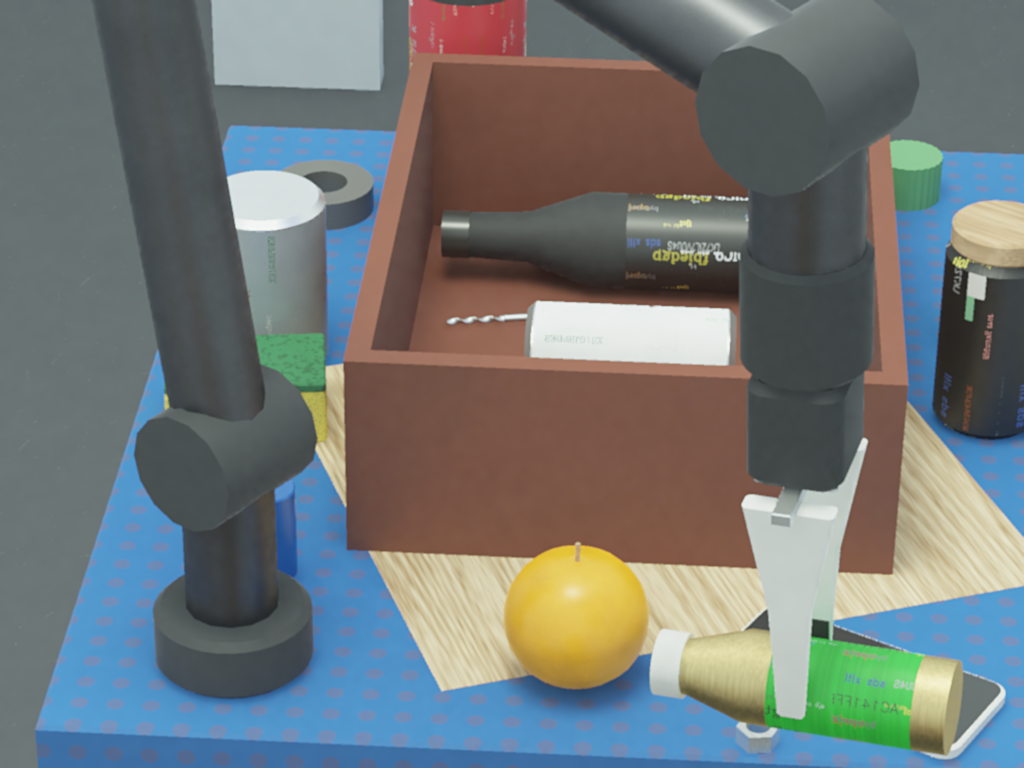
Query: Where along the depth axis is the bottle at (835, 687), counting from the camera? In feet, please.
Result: 4.7 feet
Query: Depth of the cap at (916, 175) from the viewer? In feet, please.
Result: 7.0 feet
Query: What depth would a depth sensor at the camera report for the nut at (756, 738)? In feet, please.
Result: 5.3 feet
